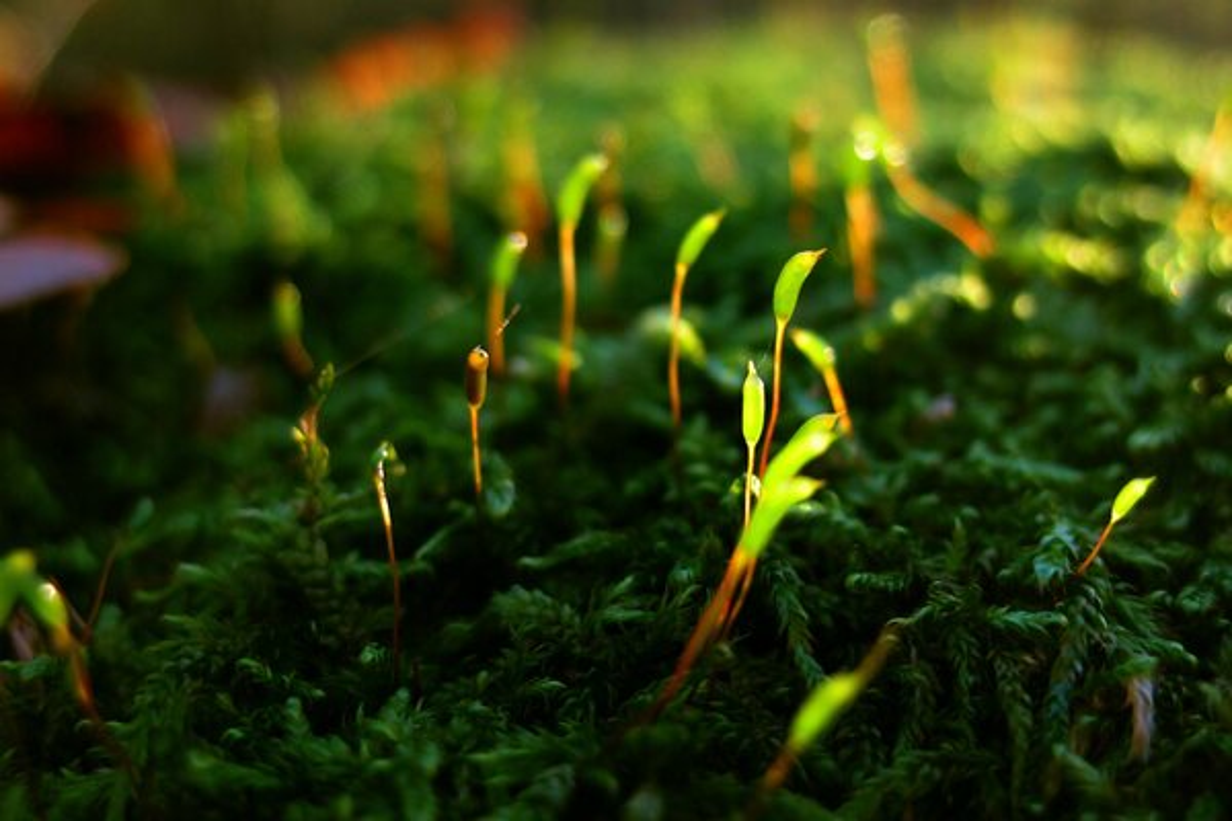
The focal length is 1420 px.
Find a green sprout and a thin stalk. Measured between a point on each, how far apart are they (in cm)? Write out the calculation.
Green sprout: at (752, 544), depth ~ 6.0 cm
Thin stalk: at (391, 557), depth ~ 7.0 cm
Gap in the image plane ~ 1.7 cm
Depth gap = 7.0 - 6.0 = 1.0 cm
Total distance = sqrt(gap in the image plane**2 + depth gap**2) = sqrt(1.7**2 + 1.0**2) = 2.0 cm
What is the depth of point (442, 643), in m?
0.073
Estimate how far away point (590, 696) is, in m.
0.069
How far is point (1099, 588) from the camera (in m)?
0.070
